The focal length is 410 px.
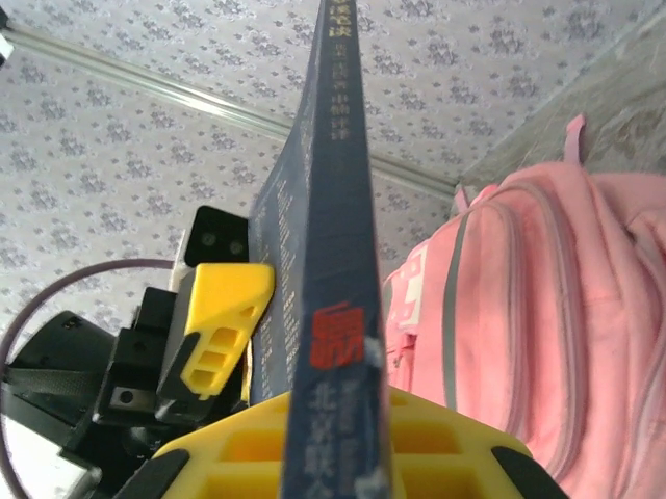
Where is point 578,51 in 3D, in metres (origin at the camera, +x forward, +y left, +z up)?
(0.496, -0.299, 0.244)

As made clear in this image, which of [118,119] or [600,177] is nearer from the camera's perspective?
[600,177]

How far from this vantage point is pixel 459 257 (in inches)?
15.31

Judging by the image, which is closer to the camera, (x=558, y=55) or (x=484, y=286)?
(x=484, y=286)

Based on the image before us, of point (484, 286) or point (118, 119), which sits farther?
point (118, 119)

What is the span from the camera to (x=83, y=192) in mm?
751

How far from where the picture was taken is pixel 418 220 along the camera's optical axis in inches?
33.89

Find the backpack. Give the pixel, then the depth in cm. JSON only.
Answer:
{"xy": [519, 312], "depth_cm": 29.7}

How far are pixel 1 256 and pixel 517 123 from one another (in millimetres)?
901

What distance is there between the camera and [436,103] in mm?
665

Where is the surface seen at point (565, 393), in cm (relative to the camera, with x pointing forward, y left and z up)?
(25.8, -14.8, -9.3)

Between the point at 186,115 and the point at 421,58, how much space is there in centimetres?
49.1

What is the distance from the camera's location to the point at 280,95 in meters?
0.77

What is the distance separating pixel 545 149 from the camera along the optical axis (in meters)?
0.53

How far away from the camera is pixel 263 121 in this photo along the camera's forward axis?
2.738 feet

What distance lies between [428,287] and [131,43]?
0.70 metres

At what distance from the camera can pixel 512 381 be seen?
11.30 inches

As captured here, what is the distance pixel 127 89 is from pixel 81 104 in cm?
9.0
